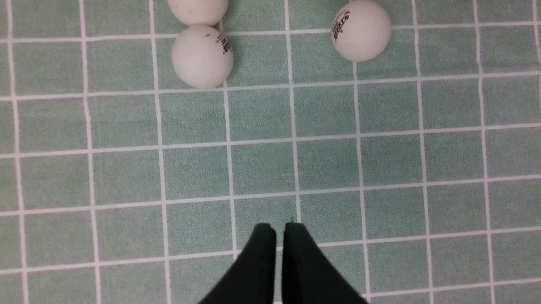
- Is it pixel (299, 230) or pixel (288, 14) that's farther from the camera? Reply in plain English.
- Pixel (288, 14) is deeper.
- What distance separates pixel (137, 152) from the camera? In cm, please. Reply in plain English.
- 26.7cm.
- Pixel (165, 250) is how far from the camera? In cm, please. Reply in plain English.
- Roughly 26.8cm.
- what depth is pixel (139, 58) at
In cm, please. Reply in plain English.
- I'd say 26.8cm.
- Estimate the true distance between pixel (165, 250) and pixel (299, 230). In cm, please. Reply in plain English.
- Just about 18.5cm.
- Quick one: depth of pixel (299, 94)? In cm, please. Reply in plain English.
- It's 27.7cm away.
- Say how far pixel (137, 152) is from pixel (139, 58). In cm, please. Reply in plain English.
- Around 6.6cm, point to point.
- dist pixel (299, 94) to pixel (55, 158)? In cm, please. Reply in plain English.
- Roughly 17.5cm.
